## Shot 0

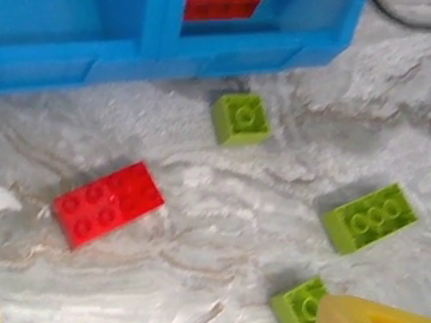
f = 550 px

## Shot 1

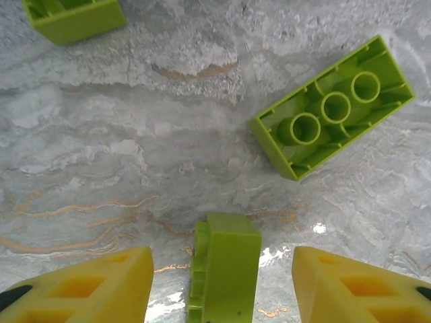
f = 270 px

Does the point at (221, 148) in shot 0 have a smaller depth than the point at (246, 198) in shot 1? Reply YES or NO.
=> NO
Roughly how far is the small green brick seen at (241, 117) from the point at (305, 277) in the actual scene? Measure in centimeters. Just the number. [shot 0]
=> 11.9
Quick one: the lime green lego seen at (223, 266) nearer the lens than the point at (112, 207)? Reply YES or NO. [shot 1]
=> YES
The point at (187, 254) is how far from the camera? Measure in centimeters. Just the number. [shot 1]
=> 12.6
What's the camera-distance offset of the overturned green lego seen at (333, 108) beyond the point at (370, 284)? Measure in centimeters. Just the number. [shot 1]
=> 4.8
